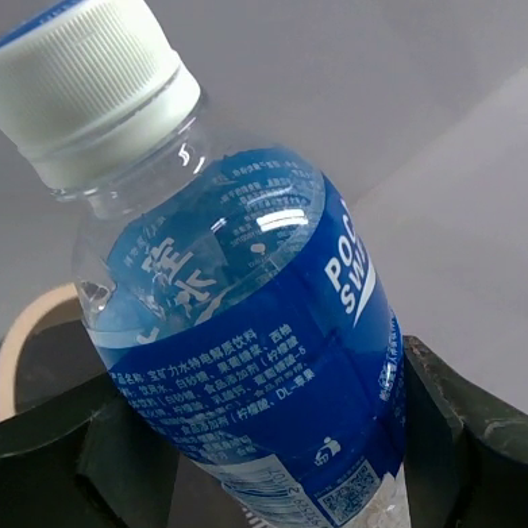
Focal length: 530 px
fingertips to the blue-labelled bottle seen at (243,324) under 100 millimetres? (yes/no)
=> Yes.
